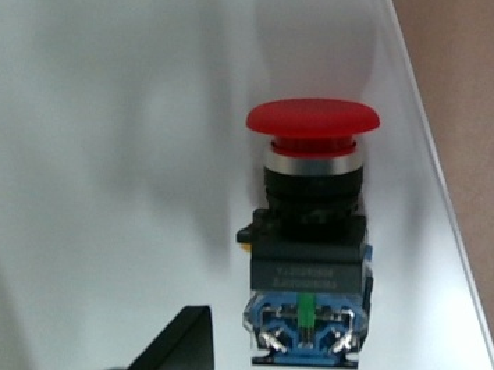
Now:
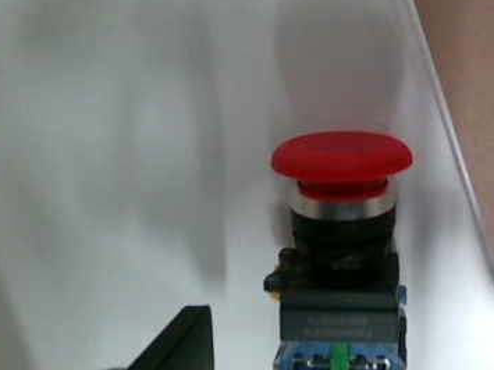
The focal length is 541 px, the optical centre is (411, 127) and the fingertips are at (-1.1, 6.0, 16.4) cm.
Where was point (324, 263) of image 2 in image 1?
[294, 217]
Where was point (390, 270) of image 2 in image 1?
[356, 228]
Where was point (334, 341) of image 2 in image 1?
[301, 291]
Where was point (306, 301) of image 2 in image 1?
[276, 252]
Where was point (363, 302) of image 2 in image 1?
[329, 255]
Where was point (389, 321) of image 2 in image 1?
[352, 273]
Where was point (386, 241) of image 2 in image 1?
[352, 199]
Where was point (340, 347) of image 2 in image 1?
[306, 297]
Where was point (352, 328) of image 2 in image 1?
[318, 279]
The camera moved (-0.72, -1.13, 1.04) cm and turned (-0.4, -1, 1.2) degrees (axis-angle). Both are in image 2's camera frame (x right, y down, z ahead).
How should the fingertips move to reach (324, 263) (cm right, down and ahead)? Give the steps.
In image 1: (294, 217)
Lens distortion: small
Corrected for the turn = (294, 217) rotated by (0.4, 1, -1.2) degrees = (306, 215)
Parallax in y = 215 - 263 = -48 px
Pixels from centre = 215 - 127 = 88 px
Depth = (focal length × move down - pixels from centre × move ahead) / parallax = (541 × (-1.13) - 88 × 1.04) / (-48) = (-611.33 - 91.52) / (-48) = -702.85 / (-48) = 14.6 cm
Right of the camera = (x - centre x) × depth / focal length = (324 - 411) × 14.6 / 541 = -2.3 cm
Down from the camera = (y - centre y) × depth / focal length = (263 - 127) × 14.6 / 541 = 3.7 cm
Offset = (right, down, depth) - fingertips = (-2.3, 3.7, 14.6) - (-1.1, 6.0, 16.4) = (-1.2, -2.3, -1.8) cm
Is that point where the fingertips would close? no
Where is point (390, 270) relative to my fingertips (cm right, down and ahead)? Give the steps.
In image 1: (356, 228)
Lens distortion: small
Corrected for the turn = (356, 228) rotated by (0.4, 1, -1.2) degrees = (368, 225)
Parallax in y = 225 - 270 = -45 px
Pixels from centre = 225 - 127 = 98 px
Depth = (focal length × move down - pixels from centre × move ahead) / parallax = (541 × (-1.13) - 98 × 1.04) / (-45) = (-611.33 - 101.92) / (-45) = -713.25 / (-45) = 15.8 cm
Right of the camera = (x - centre x) × depth / focal length = (390 - 411) × 15.8 / 541 = -0.6 cm
Down from the camera = (y - centre y) × depth / focal length = (270 - 127) × 15.8 / 541 = 4.2 cm
Offset = (right, down, depth) - fingertips = (-0.6, 4.2, 15.8) - (-1.1, 6.0, 16.4) = (0.5, -1.8, -0.6) cm
Is that point where the fingertips would close? no
